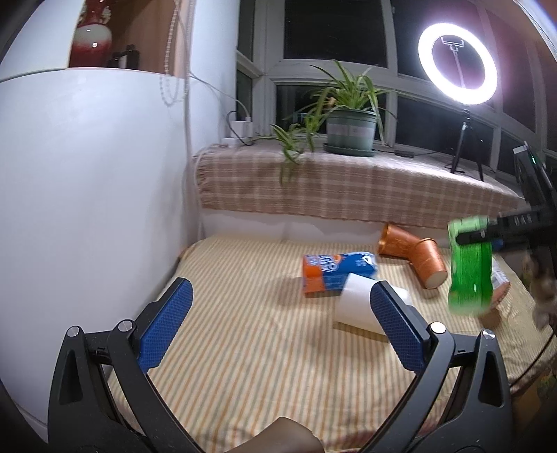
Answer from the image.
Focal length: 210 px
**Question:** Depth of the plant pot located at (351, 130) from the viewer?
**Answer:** 470 mm

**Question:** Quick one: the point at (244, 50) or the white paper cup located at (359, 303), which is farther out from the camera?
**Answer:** the point at (244, 50)

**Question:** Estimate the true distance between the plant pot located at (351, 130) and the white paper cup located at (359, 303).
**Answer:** 405 mm

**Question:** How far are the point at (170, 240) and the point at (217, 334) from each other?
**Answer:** 260 mm

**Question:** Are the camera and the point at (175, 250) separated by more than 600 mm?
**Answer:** nope

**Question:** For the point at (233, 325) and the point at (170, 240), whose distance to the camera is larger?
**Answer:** the point at (170, 240)

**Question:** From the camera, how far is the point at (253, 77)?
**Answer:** 918 mm

